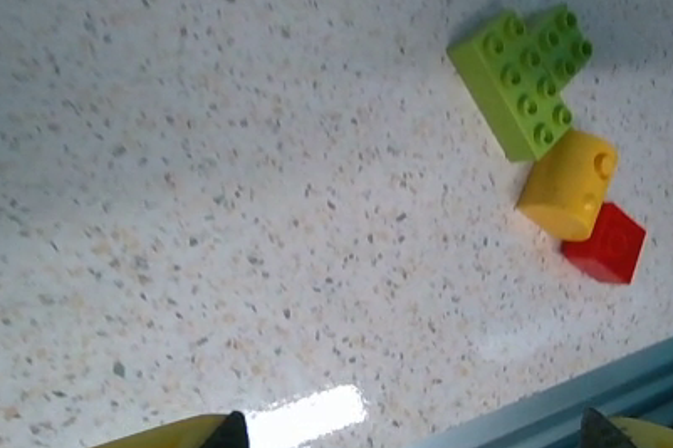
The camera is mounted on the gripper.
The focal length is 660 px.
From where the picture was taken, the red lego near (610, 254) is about 0.323 metres away.
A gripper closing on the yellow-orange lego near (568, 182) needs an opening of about 0.035 metres.
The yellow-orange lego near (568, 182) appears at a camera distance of 0.305 metres.
